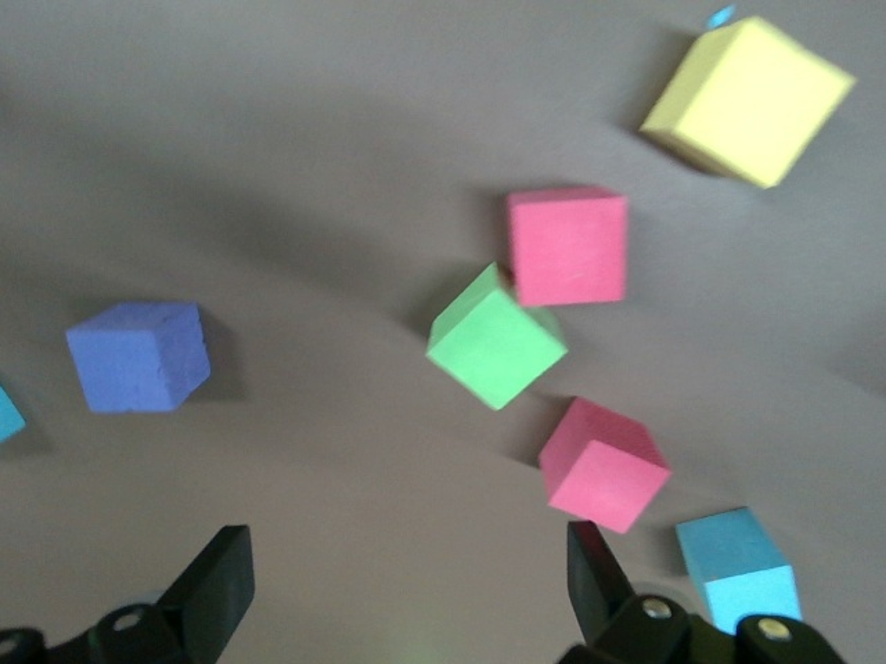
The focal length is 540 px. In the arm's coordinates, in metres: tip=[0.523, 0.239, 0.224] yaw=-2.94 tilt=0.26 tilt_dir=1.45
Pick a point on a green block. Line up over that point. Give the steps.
Green block: at (493, 345)
Where the gripper would land: (448, 331)
Error right in the image ~ 0.027 m
Error up in the image ~ -0.008 m
Image right, in the arm's axes = (cos(yaw), sin(yaw)) = (cos(-2.94), sin(-2.94)) = (-0.980, -0.200)
Image up, in the arm's axes = (-sin(yaw), cos(yaw)) = (0.200, -0.980)
Move = error right * image right + error up * image up = 0.027 * (-0.980, -0.200) + (-0.008) * (0.200, -0.980) = (-0.028, 0.002) m
Goal = tip + move = (0.523, 0.239) + (-0.028, 0.002) = (0.495, 0.241) m
Length of the move = sqrt((-0.028)**2 + 0.002**2) = 0.028 m
Lined up already (within 0.02 m)? 0.028 >= 0.02, so no
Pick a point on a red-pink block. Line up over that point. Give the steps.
Red-pink block: at (604, 469)
Where the gripper would land: (448, 331)
Error right in the image ~ 0.102 m
Error up in the image ~ -0.096 m
Image right, in the arm's axes = (cos(yaw), sin(yaw)) = (cos(-2.94), sin(-2.94)) = (-0.980, -0.200)
Image up, in the arm's axes = (-sin(yaw), cos(yaw)) = (0.200, -0.980)
Move = error right * image right + error up * image up = 0.102 * (-0.980, -0.200) + (-0.096) * (0.200, -0.980) = (-0.119, 0.074) m
Goal = tip + move = (0.523, 0.239) + (-0.119, 0.074) = (0.404, 0.313) m
Length of the move = sqrt((-0.119)**2 + 0.074**2) = 0.140 m
Lined up already (within 0.02 m)? 0.140 >= 0.02, so no
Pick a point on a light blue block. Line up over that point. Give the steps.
Light blue block: at (742, 577)
Where the gripper would land: (448, 331)
Error right in the image ~ 0.207 m
Error up in the image ~ -0.184 m
Image right, in the arm's axes = (cos(yaw), sin(yaw)) = (cos(-2.94), sin(-2.94)) = (-0.980, -0.200)
Image up, in the arm's axes = (-sin(yaw), cos(yaw)) = (0.200, -0.980)
Move = error right * image right + error up * image up = 0.207 * (-0.980, -0.200) + (-0.184) * (0.200, -0.980) = (-0.240, 0.139) m
Goal = tip + move = (0.523, 0.239) + (-0.240, 0.139) = (0.283, 0.378) m
Length of the move = sqrt((-0.240)**2 + 0.139**2) = 0.277 m
Lined up already (within 0.02 m)? 0.277 >= 0.02, so no
